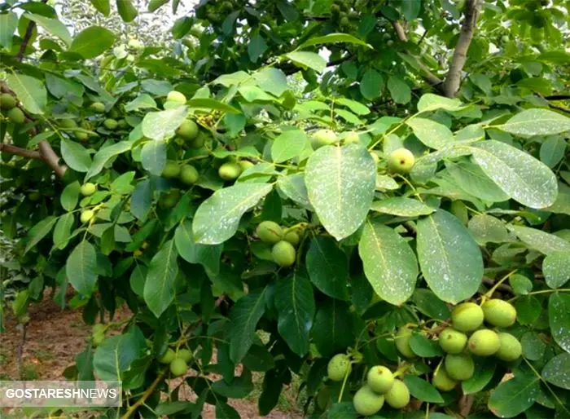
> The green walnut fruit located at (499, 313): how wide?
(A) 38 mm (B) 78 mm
A
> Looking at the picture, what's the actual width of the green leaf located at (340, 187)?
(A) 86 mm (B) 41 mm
A
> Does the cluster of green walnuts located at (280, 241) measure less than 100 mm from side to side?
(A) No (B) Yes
B
